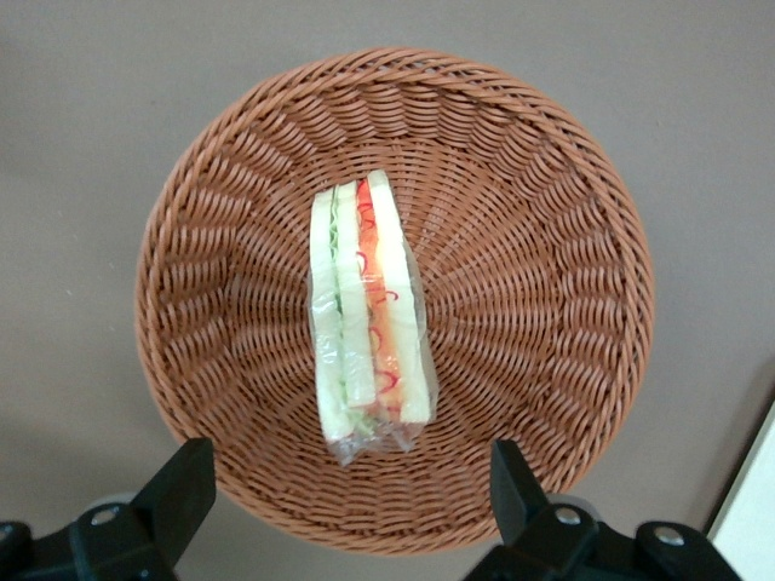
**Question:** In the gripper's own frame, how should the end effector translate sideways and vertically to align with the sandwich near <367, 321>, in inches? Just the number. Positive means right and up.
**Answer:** 0.1, 1.3

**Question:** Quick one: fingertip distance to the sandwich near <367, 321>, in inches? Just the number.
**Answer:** 2.5

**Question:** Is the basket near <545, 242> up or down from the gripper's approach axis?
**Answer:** up

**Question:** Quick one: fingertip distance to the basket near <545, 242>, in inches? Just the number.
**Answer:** 7.7

